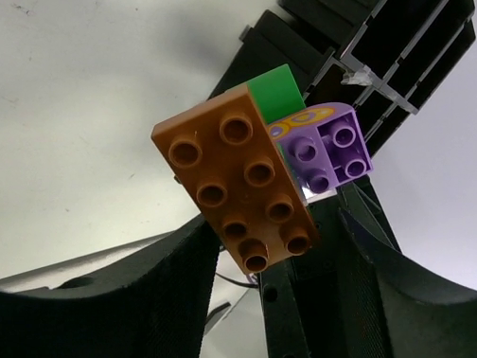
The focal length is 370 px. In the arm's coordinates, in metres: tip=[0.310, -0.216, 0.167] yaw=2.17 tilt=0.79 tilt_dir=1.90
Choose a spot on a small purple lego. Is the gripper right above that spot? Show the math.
Small purple lego: pixel (320, 138)
Where the gripper would land: (83, 16)
Error right in the picture ~ 0.028 m
Error up in the picture ~ 0.020 m, after correcting for the viewing angle (in raw pixels, the point is below the landing spot)
Picture right, in the arm's axes = (cos(yaw), sin(yaw)) = (cos(2.17), sin(2.17)) = (-0.564, 0.826)
Picture up, in the arm's axes = (-sin(yaw), cos(yaw)) = (-0.826, -0.564)
Move = error right * picture right + error up * picture up = 0.028 * (-0.564, 0.826) + 0.020 * (-0.826, -0.564) = (-0.032, 0.012) m
New position = tip + move = (0.310, -0.216) + (-0.032, 0.012) = (0.278, -0.204) m
Distance to move = sqrt((-0.032)**2 + 0.012**2) = 0.034 m
Lined up (within 0.02 m)? 0.034 >= 0.02, so no
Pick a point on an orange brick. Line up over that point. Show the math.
Orange brick: pixel (219, 148)
Where the gripper would land: (83, 16)
Error right in the picture ~ -0.010 m, after correcting for the viewing angle (in raw pixels, the point is right of the landing spot)
Error up in the picture ~ 0.048 m, after correcting for the viewing angle (in raw pixels, the point is below the landing spot)
Picture right, in the arm's axes = (cos(yaw), sin(yaw)) = (cos(2.17), sin(2.17)) = (-0.564, 0.826)
Picture up, in the arm's axes = (-sin(yaw), cos(yaw)) = (-0.826, -0.564)
Move = error right * picture right + error up * picture up = -0.010 * (-0.564, 0.826) + 0.048 * (-0.826, -0.564) = (-0.034, -0.035) m
New position = tip + move = (0.310, -0.216) + (-0.034, -0.035) = (0.276, -0.251) m
Distance to move = sqrt((-0.034)**2 + (-0.035)**2) = 0.049 m
Lined up before the move (within 0.02 m)? 0.049 >= 0.02, so no
